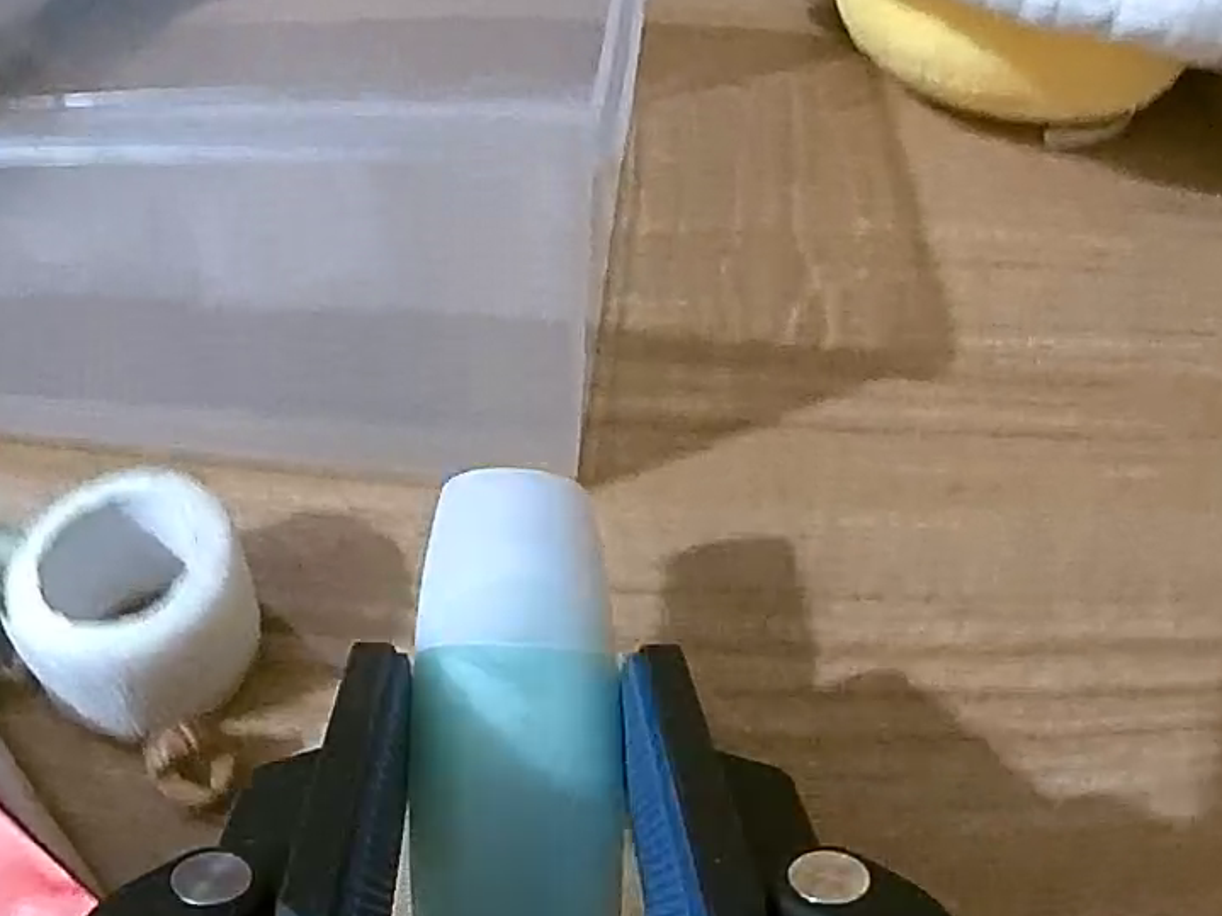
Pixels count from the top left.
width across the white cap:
2 cm
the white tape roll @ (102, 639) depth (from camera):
14 cm
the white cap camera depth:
12 cm
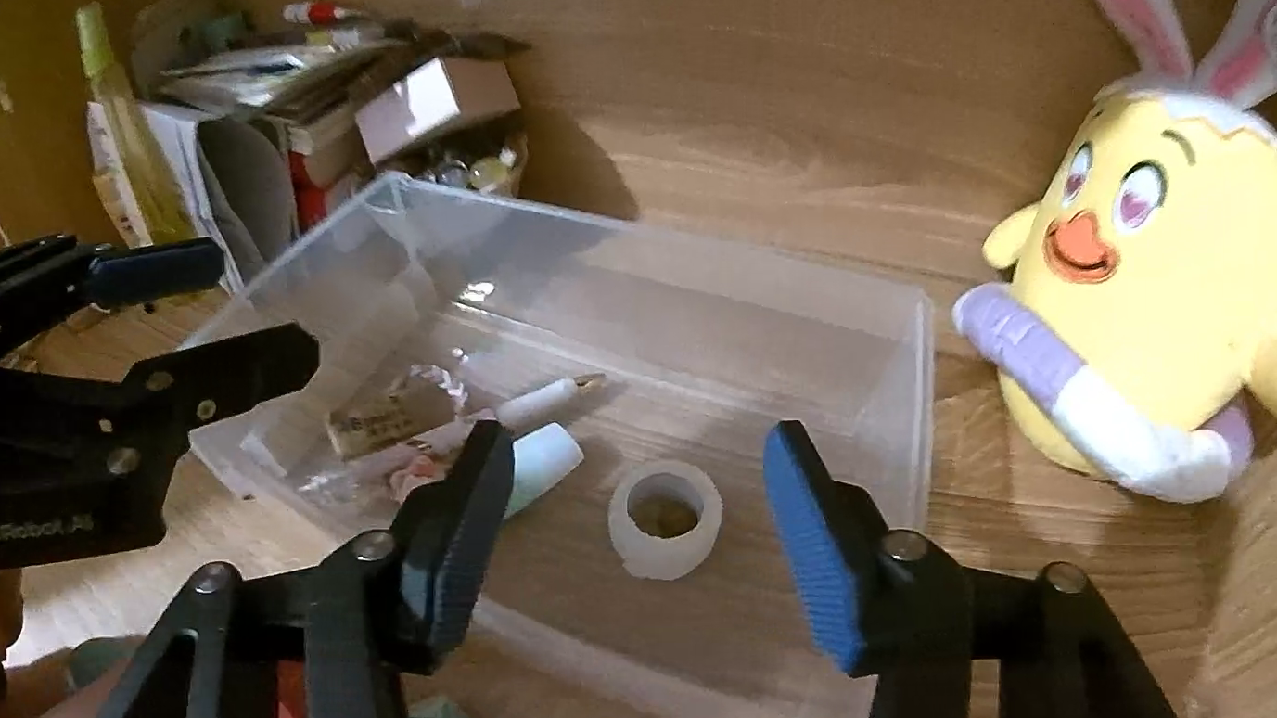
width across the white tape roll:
4 cm
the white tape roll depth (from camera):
18 cm
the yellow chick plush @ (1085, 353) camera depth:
16 cm
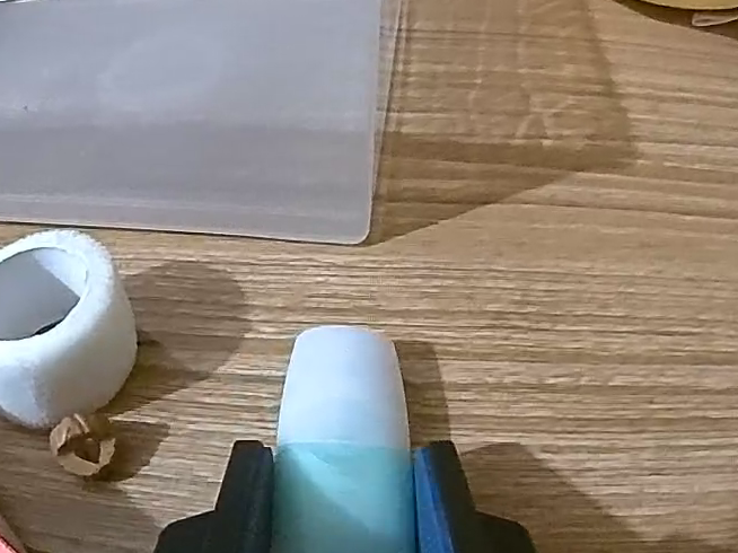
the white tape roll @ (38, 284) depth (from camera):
15 cm
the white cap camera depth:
12 cm
